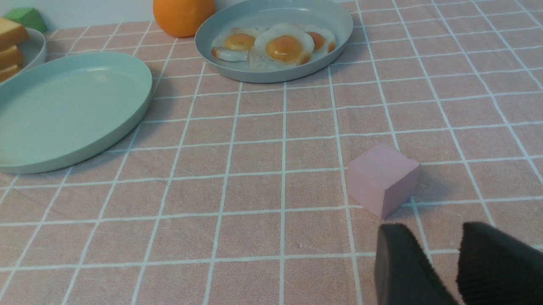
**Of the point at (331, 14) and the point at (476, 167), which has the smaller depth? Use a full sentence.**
In this photo, of the point at (331, 14) and the point at (476, 167), the one closer to the camera is the point at (476, 167).

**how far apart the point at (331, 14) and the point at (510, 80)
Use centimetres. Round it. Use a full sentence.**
The estimated distance from the point at (510, 80) to the point at (331, 14) is 23 cm.

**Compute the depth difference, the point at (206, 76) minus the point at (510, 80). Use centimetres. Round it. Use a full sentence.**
From the camera, the point at (206, 76) is more distant than the point at (510, 80) by 7 cm.

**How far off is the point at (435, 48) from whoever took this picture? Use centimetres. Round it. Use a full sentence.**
The distance between the lens and the point at (435, 48) is 44 cm.

